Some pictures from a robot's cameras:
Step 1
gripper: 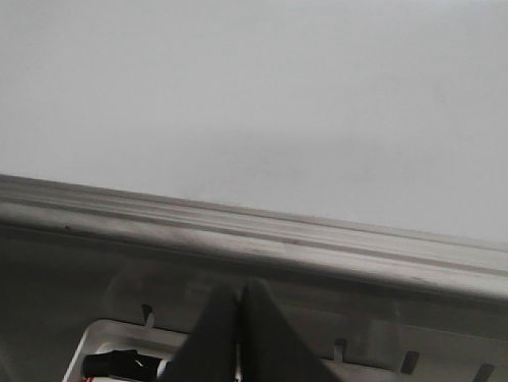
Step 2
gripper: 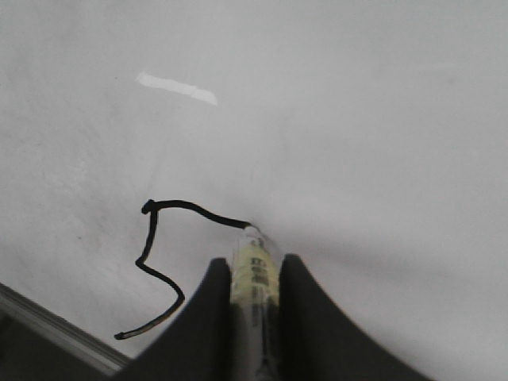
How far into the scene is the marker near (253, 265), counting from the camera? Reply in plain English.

Close to 127 mm.

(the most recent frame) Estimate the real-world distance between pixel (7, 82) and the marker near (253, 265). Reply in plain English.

Just about 215 mm.

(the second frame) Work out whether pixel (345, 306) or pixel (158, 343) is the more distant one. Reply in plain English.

I'd go with pixel (345, 306).

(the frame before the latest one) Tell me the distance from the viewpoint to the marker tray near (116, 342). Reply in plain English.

Approximately 324 mm.

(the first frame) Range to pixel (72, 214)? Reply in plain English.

200 mm.

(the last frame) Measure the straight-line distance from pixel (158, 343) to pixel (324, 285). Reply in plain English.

The distance is about 128 mm.

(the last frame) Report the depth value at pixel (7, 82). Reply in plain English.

It's roughly 245 mm from the lens.

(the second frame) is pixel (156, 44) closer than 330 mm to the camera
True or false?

True.

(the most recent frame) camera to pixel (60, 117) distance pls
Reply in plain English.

The camera is 233 mm from pixel (60, 117).

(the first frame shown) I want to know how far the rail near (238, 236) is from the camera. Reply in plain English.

Maybe 190 mm.

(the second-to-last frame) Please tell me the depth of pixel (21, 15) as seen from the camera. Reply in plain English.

Roughly 223 mm from the viewpoint.

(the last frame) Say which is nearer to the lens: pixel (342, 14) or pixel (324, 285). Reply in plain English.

Pixel (342, 14) sits closer.

